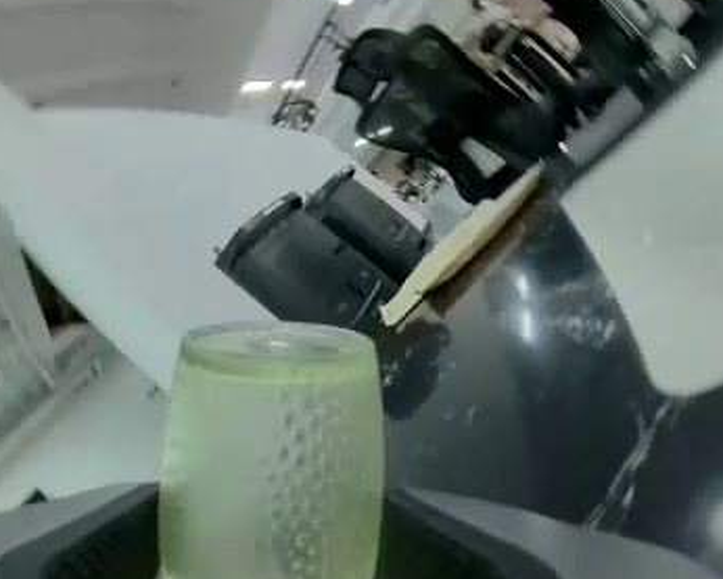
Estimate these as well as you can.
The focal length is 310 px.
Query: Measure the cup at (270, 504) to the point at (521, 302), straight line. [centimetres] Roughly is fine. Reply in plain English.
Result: The vector from the cup at (270, 504) to the point at (521, 302) has a length of 24 cm.
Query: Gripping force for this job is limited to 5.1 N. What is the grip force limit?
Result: 5.1 N
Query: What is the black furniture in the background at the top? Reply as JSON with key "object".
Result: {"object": "chair"}
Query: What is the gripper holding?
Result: a translucent green cup
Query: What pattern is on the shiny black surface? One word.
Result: marbled
